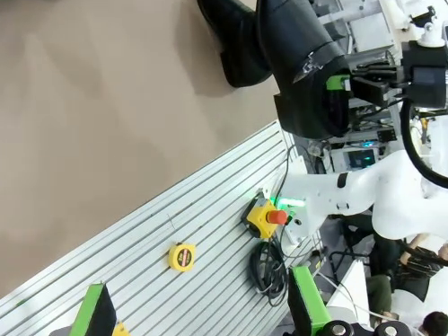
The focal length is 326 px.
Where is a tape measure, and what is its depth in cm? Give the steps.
Pixel: (180, 255)
Endpoints: (181, 243), (181, 271)
Apparent size = 271 - 243 = 28 px
Real size ~ 6.0 cm
Depth = focal length * real size / apparent size = 326 * 6.0 / 28 = 69.9 cm
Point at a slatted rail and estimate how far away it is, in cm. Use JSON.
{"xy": [175, 285], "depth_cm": 70.3}
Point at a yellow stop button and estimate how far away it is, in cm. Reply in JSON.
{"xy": [263, 216], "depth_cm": 80.7}
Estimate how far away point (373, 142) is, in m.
2.565
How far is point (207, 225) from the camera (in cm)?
76.6
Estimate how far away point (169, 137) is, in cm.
52.4
